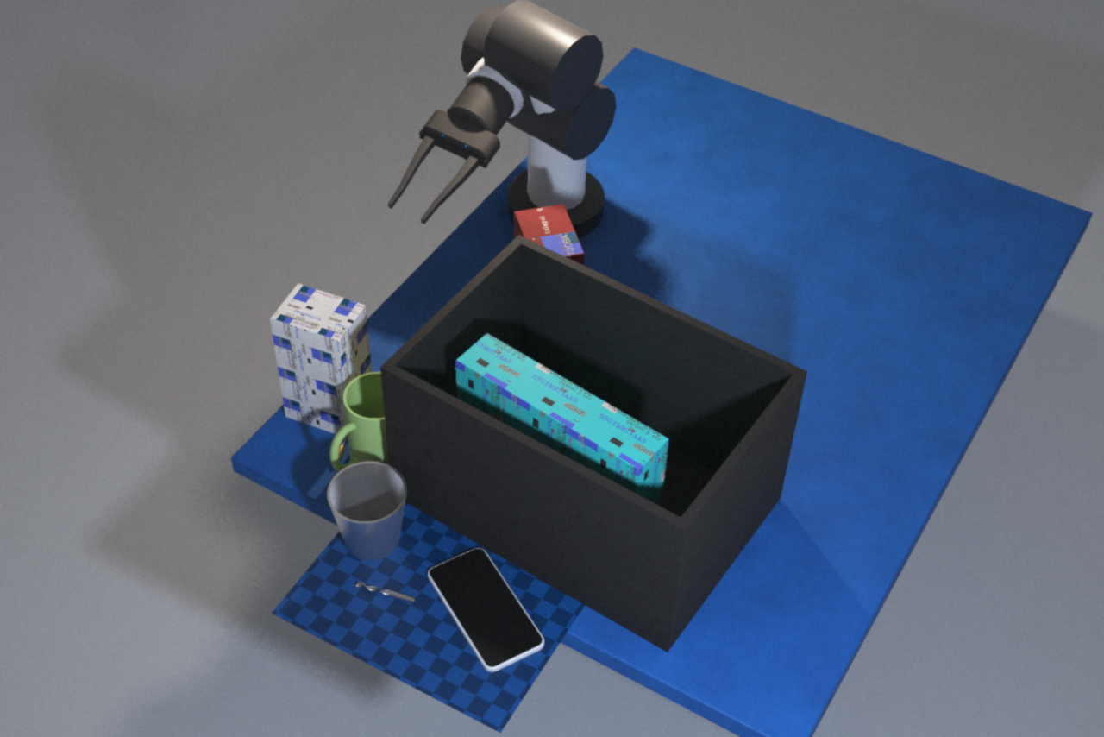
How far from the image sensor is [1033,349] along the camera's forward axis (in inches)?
112.62

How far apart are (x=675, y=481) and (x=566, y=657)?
0.672 m

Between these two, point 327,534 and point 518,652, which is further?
point 327,534

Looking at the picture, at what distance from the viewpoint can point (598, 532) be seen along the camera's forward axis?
1.570 meters

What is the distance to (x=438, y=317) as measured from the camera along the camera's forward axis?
167.1 cm

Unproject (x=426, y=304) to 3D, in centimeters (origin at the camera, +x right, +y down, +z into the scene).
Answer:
(-16.7, -8.5, 199.8)

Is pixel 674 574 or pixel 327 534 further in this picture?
pixel 327 534

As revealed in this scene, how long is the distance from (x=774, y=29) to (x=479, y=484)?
7.278 ft

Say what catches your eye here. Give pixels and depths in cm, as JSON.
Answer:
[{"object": "phone", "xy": [486, 609], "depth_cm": 166.0}]

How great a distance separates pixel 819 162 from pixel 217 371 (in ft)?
3.922

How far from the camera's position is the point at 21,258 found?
2974mm

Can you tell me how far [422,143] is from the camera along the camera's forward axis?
6.210 feet

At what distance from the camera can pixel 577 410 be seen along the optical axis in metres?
1.605

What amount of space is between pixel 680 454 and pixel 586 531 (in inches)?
11.02

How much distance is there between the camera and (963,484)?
2.632m

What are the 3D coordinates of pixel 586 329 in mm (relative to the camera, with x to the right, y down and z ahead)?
(41, -46, 1784)

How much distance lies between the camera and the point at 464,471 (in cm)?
165.0

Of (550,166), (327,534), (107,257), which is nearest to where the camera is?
(550,166)
